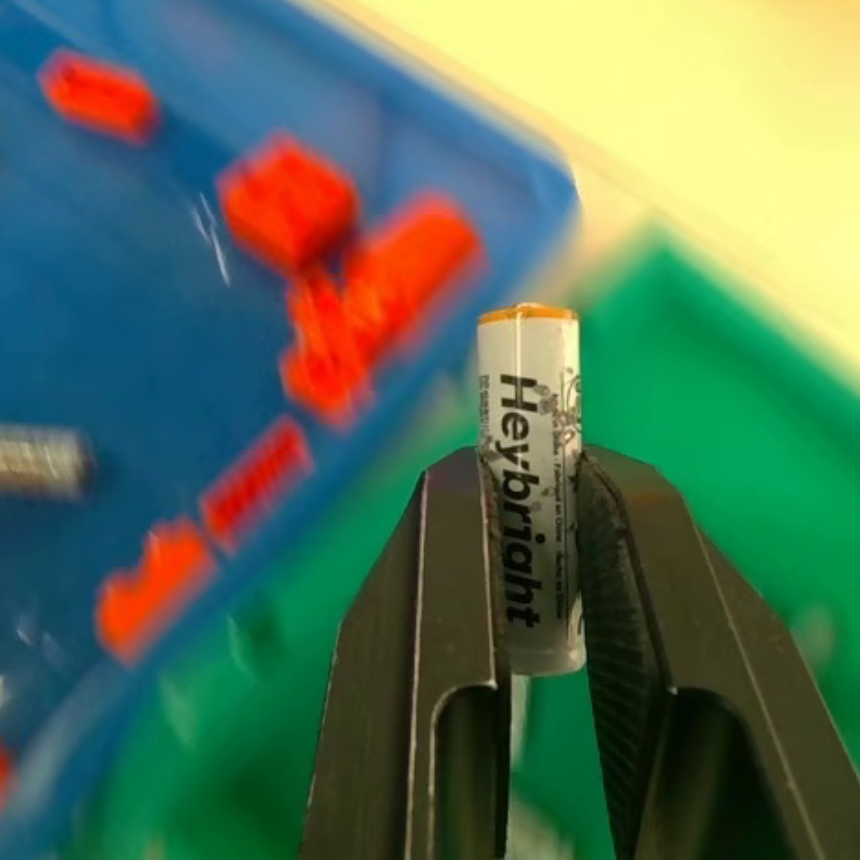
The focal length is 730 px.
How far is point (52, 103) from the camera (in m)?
0.242
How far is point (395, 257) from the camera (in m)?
0.202
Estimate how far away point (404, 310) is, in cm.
19.7
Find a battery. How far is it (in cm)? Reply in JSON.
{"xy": [530, 369], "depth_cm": 9.1}
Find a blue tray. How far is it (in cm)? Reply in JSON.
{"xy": [90, 301], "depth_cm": 21.6}
